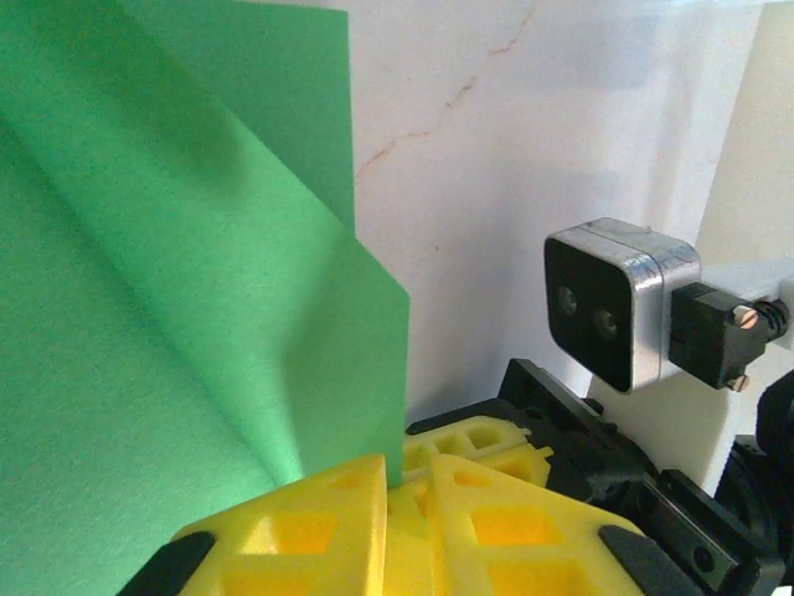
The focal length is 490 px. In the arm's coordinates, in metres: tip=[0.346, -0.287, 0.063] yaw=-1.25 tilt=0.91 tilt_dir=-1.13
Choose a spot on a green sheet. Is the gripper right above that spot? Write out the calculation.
Green sheet: at (205, 334)
Spot straight below the gripper: (297, 421)
Gap right in the image ≈ -0.016 m
Gap up in the image ≈ 0.026 m
Image right, in the arm's axes = (cos(yaw), sin(yaw)) = (cos(-1.25), sin(-1.25)) = (0.315, -0.949)
Image up, in the arm's axes = (-sin(yaw), cos(yaw)) = (0.949, 0.315)
Move = gap right * image right + gap up * image up = -0.016 * (0.315, -0.949) + 0.026 * (0.949, 0.315) = (0.020, 0.023) m
Goal = tip + move = (0.346, -0.287) + (0.020, 0.023) = (0.366, -0.264) m
Distance to move = sqrt(0.020^2 + 0.023^2) = 0.030 m
Lined up (within 0.02 m)? 0.030 >= 0.02, so no
